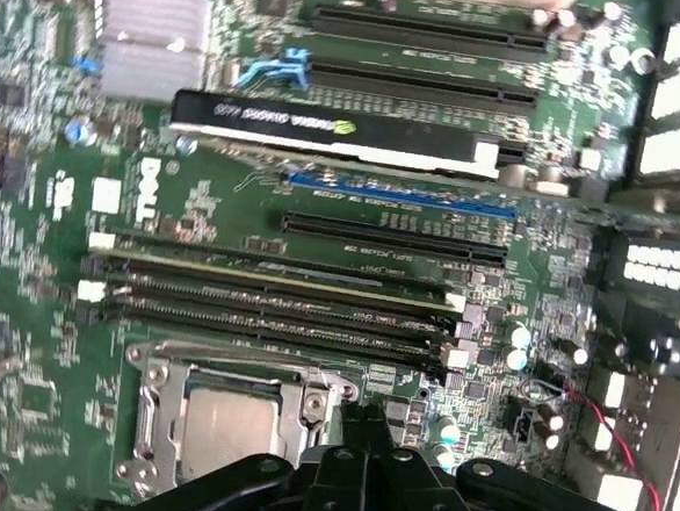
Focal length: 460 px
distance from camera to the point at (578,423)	197 mm
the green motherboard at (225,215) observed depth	198 mm
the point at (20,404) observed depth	212 mm
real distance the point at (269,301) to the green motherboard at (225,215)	42 mm
